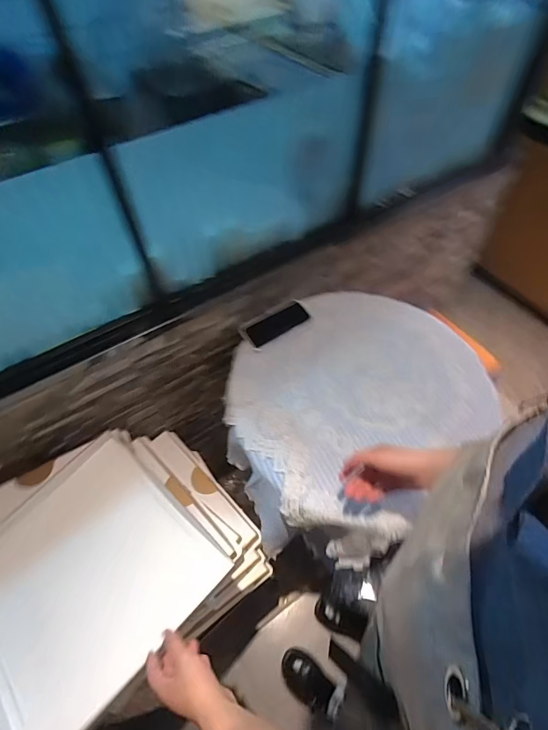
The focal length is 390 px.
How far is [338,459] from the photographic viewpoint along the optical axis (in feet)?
2.453

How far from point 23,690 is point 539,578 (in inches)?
29.22

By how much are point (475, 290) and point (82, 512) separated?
5.330 feet

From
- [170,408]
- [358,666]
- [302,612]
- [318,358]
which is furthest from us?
[302,612]

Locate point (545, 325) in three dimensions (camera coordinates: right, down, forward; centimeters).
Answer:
(121.3, -17.9, 173.8)

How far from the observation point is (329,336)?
0.896m

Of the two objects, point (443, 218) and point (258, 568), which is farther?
point (443, 218)

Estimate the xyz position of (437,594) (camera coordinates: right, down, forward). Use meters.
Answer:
(0.102, 0.142, 0.243)

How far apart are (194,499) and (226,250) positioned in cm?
55.2

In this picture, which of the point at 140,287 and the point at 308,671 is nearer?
the point at 140,287

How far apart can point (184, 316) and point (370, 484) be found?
488 mm

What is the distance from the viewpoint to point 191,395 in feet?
3.318

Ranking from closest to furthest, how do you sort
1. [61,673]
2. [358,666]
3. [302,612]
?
[358,666]
[61,673]
[302,612]

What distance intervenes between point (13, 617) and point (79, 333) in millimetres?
483

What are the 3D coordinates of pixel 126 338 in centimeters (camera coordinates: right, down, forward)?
(-29.8, -5.3, 78.5)

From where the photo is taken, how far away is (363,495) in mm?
626

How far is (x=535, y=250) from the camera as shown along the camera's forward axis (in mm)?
1710

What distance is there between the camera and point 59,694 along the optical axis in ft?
1.896

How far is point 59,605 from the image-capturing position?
2.148 ft

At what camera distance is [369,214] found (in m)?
0.944

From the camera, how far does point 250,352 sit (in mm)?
876

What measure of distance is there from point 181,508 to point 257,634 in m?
0.754
